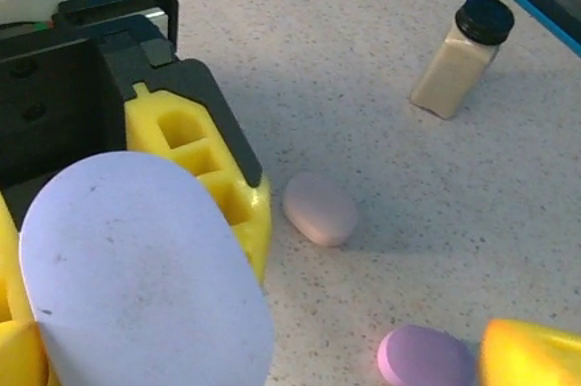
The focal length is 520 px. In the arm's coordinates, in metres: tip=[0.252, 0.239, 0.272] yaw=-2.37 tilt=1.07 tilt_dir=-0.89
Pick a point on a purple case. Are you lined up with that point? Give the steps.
Purple case: pixel (427, 358)
Going straight down, the gripper lands at: (262, 348)
Error right in the image ≈ 0.141 m
Error up in the image ≈ 0.054 m
Image right, in the arm's axes = (cos(yaw), sin(yaw)) = (cos(-2.37), sin(-2.37)) = (-0.717, -0.697)
Image up, in the arm's axes = (-sin(yaw), cos(yaw)) = (0.697, -0.717)
Move = error right × image right + error up × image up = 0.141 × (-0.717, -0.697) + 0.054 × (0.697, -0.717) = (-0.063, -0.137) m
Target = tip + move = (0.252, 0.239) + (-0.063, -0.137) = (0.189, 0.102) m
Distance to move = √((-0.063)² + (-0.137)²) = 0.151 m
Lined up (within 0.02 m)? 0.151 ≥ 0.02, so no
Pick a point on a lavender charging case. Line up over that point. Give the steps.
Lavender charging case: pixel (147, 301)
Going straight down, the gripper lands at: (262, 348)
Error right in the image ≈ -0.021 m
Error up in the image ≈ 0.007 m
Image right, in the arm's axes = (cos(yaw), sin(yaw)) = (cos(-2.37), sin(-2.37)) = (-0.717, -0.697)
Image up, in the arm's axes = (-sin(yaw), cos(yaw)) = (0.697, -0.717)
Move = error right × image right + error up × image up = -0.021 × (-0.717, -0.697) + 0.007 × (0.697, -0.717) = (0.020, 0.010) m
Target = tip + move = (0.252, 0.239) + (0.020, 0.010) = (0.272, 0.249) m
Distance to move = √(0.020² + 0.010²) = 0.022 m
Lined up before the move (within 0.02 m)? 0.022 ≥ 0.02, so no
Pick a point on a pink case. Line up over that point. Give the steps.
Pink case: pixel (321, 208)
Going straight down, the gripper lands at: (262, 348)
Error right in the image ≈ 0.080 m
Error up in the image ≈ 0.158 m
Image right, in the arm's axes = (cos(yaw), sin(yaw)) = (cos(-2.37), sin(-2.37)) = (-0.717, -0.697)
Image up, in the arm's axes = (-sin(yaw), cos(yaw)) = (0.697, -0.717)
Move = error right × image right + error up × image up = 0.080 × (-0.717, -0.697) + 0.158 × (0.697, -0.717) = (0.053, -0.169) m
Target = tip + move = (0.252, 0.239) + (0.053, -0.169) = (0.305, 0.070) m
Distance to move = √(0.053² + (-0.169)²) = 0.177 m
Lined up before the move (within 0.02 m)? 0.177 ≥ 0.02, so no
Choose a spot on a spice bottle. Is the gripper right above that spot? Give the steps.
Spice bottle: pixel (464, 57)
Going straight down, the gripper lands at: (262, 348)
Error right in the image ≈ 0.191 m
Error up in the image ≈ 0.271 m
Image right, in the arm's axes = (cos(yaw), sin(yaw)) = (cos(-2.37), sin(-2.37)) = (-0.717, -0.697)
Image up, in the arm's axes = (-sin(yaw), cos(yaw)) = (0.697, -0.717)
Move = error right × image right + error up × image up = 0.191 × (-0.717, -0.697) + 0.271 × (0.697, -0.717) = (0.052, -0.327) m
Target = tip + move = (0.252, 0.239) + (0.052, -0.327) = (0.304, -0.088) m
Distance to move = √(0.052² + (-0.327)²) = 0.331 m
Lined up (within 0.02 m)? 0.331 ≥ 0.02, so no
